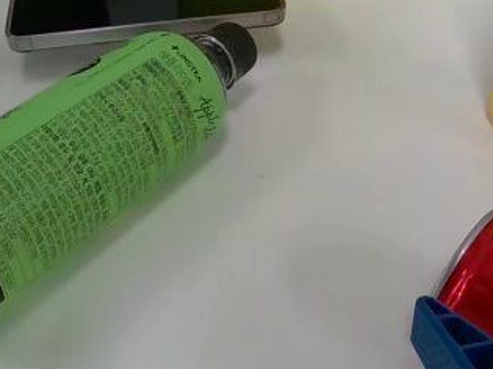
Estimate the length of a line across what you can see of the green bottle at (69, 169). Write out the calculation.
Actual span ≈ 6.1 cm
Edges: (28, 101), (106, 229)
Span in pixels = √((106 − 28)² + (229 − 101)²) = 150 px
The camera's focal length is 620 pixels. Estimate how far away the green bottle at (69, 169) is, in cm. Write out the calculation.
Distance = focal length × actual span ÷ span in pixels = 620 × 6.1 ÷ 150 = 25.2 cm
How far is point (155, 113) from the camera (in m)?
0.260
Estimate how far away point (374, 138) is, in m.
0.319
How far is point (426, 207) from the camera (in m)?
0.281
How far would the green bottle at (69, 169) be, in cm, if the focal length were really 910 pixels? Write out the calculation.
Distance = focal length × actual span ÷ span in pixels = 910 × 6.1 ÷ 150 = 37.0 cm
